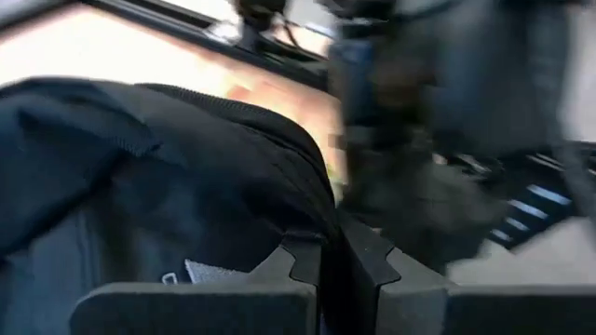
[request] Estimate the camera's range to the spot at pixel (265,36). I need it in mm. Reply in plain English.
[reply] The z-distance from the camera to the spot at pixel (265,36) is 519 mm.
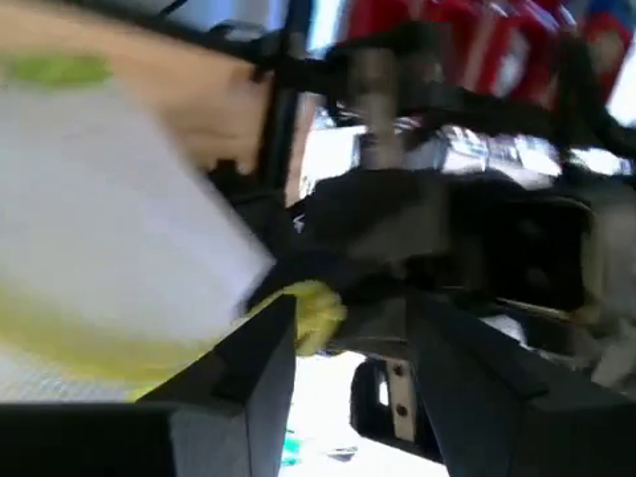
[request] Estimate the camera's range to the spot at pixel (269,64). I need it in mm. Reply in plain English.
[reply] The z-distance from the camera to the spot at pixel (269,64) is 529 mm.
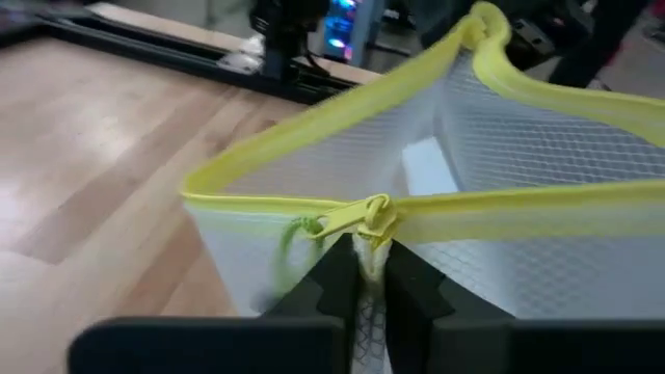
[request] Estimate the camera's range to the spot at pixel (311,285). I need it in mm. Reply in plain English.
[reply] The z-distance from the camera to the spot at pixel (311,285) is 69 mm.
